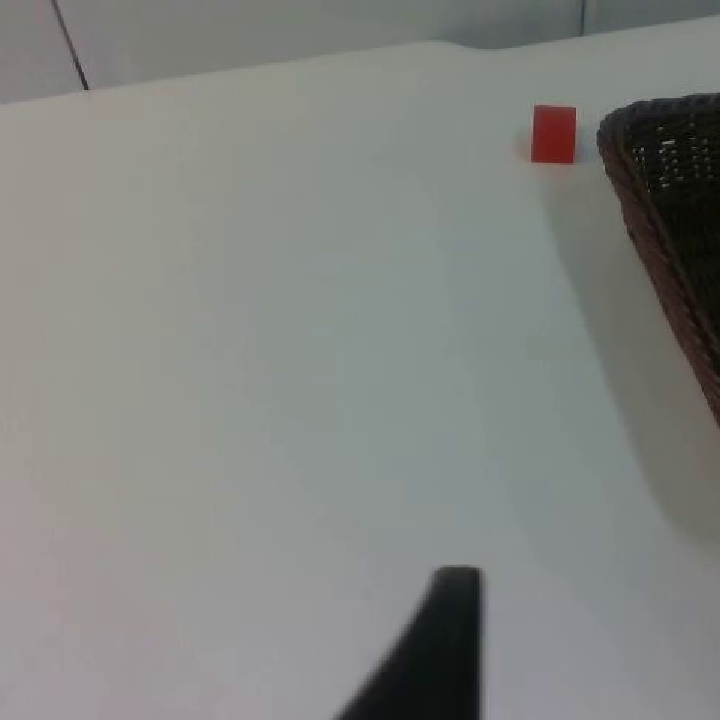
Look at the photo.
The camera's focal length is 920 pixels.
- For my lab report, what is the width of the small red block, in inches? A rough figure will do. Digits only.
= 1
